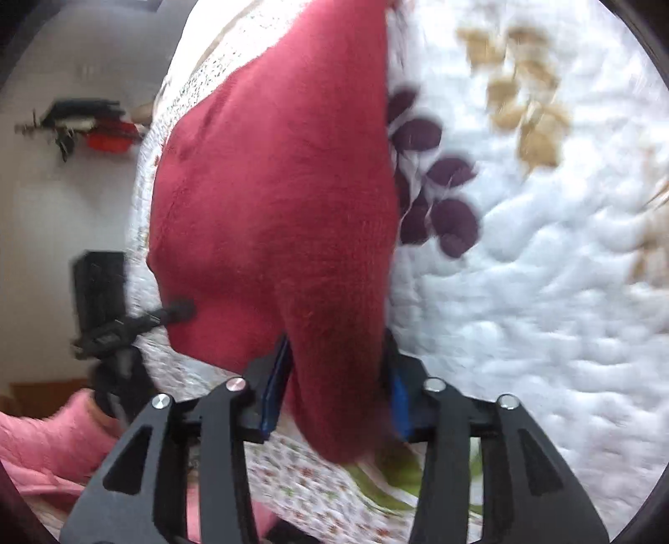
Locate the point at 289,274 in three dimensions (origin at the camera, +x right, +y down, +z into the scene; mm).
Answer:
(-19, -1, 109)

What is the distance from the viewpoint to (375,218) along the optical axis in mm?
106

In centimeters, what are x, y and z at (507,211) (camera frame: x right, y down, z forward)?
(8.3, -3.1, 9.9)

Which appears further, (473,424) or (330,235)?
(330,235)

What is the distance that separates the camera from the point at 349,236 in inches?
4.12

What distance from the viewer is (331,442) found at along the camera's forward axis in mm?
117

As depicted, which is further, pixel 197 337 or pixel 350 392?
pixel 197 337

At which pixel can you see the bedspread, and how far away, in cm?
[544,293], 8.9 cm

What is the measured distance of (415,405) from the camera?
71 millimetres

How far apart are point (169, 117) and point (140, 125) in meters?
1.840

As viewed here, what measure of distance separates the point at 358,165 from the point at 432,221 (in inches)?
1.88

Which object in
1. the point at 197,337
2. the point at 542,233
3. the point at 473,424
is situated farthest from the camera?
the point at 197,337

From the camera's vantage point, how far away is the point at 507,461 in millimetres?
43

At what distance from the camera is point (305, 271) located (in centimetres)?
10.6

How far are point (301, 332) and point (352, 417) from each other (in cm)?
5.2

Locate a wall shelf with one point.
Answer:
(84, 121)

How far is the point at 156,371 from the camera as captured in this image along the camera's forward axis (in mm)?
423

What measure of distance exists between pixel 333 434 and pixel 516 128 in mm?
187

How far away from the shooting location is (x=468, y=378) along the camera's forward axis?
111mm
